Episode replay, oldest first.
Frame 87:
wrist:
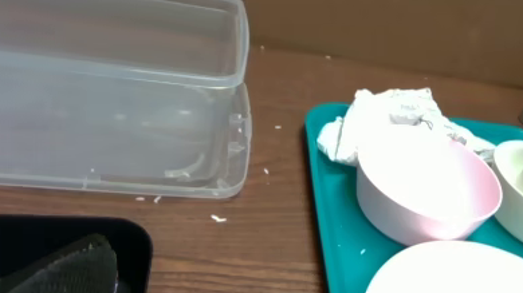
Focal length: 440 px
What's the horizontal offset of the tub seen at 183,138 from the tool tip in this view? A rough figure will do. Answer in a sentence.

Measured sideways from the fingers, the position of the tub seen at 183,138 is 4 inches left.

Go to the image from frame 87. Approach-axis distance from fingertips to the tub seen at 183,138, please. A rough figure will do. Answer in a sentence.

The forward distance from the fingertips along the gripper's axis to the tub seen at 183,138 is 9 inches.

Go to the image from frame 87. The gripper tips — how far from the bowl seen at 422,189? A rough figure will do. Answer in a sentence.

The distance separating the bowl seen at 422,189 from the fingertips is 12 inches.

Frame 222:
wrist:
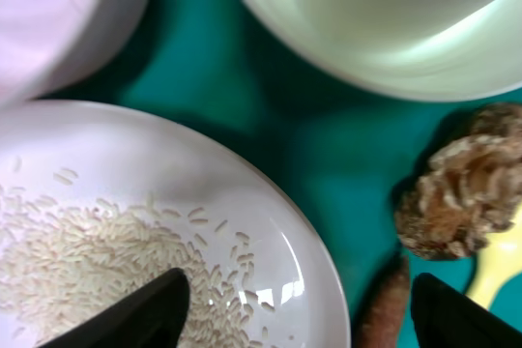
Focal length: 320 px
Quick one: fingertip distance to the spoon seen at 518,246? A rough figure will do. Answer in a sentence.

From the fingertips, the distance to the spoon seen at 518,246 comes to 4 inches.

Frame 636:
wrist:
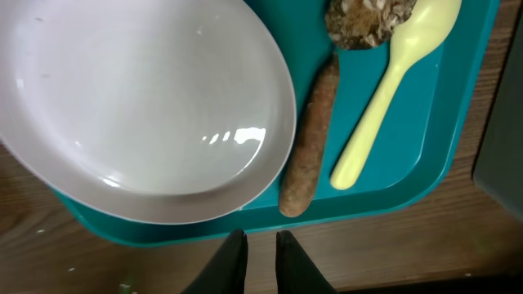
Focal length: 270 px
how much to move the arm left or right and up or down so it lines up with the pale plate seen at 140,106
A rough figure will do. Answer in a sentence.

Getting the TCP in line with the pale plate seen at 140,106 takes 3 inches left and 1 inch up.

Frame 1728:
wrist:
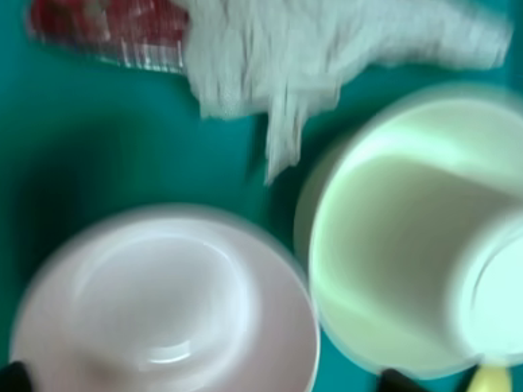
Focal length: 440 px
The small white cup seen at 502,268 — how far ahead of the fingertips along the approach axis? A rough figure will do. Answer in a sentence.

The approach depth from the fingertips to the small white cup seen at 502,268 is about 2 inches.

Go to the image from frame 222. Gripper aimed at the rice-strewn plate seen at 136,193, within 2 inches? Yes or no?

No

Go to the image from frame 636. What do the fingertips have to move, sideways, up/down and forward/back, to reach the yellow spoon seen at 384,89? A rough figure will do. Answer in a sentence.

To land the fingertips on the yellow spoon seen at 384,89, translate the gripper 3 inches right, 1 inch up and 4 inches forward.

